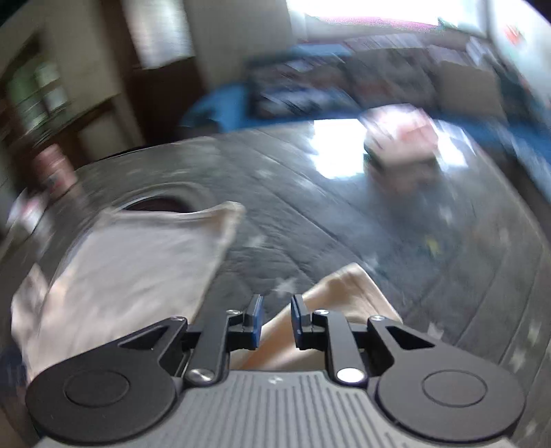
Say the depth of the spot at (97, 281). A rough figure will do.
I'd say 11 inches.
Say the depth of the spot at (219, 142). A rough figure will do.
I'd say 20 inches.
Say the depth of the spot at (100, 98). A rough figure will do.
I'd say 71 inches.
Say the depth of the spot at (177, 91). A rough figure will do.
I'd say 75 inches.
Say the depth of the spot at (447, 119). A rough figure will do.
I'd say 48 inches.
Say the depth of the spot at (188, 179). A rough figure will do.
I'd say 17 inches.
